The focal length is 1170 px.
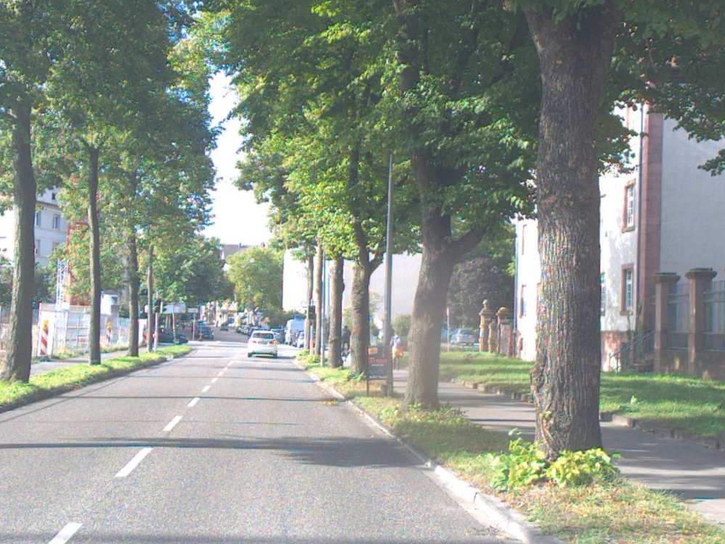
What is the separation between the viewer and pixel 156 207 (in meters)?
51.7

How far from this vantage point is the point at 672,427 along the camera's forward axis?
18.5 metres

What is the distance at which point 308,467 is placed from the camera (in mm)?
13707

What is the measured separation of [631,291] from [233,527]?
41736 mm

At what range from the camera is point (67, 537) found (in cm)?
846

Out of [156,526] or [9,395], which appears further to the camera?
[9,395]

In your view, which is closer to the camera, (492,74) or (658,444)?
(658,444)

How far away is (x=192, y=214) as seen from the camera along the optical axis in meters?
51.8

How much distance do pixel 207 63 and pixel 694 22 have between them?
2513cm

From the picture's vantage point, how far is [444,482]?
41.3 feet

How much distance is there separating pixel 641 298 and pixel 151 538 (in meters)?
40.8

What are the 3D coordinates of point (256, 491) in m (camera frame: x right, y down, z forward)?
(-1.05, 2.06, 11.42)

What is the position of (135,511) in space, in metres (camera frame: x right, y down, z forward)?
(-1.95, 1.96, 9.91)

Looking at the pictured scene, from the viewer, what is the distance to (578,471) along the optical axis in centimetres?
1030

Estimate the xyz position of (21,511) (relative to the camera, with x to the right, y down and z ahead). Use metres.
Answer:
(-2.94, 1.96, 9.88)

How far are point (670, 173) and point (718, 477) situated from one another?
118 ft

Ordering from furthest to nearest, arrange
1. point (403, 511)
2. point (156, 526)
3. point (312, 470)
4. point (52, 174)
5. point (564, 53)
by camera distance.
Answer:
point (52, 174)
point (312, 470)
point (564, 53)
point (403, 511)
point (156, 526)

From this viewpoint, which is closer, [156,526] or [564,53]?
[156,526]

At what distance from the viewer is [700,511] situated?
1022 cm

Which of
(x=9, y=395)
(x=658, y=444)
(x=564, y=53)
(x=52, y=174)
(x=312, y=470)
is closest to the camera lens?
(x=564, y=53)

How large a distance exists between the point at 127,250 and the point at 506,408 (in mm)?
29048

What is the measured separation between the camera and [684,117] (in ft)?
76.8

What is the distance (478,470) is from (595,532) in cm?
346
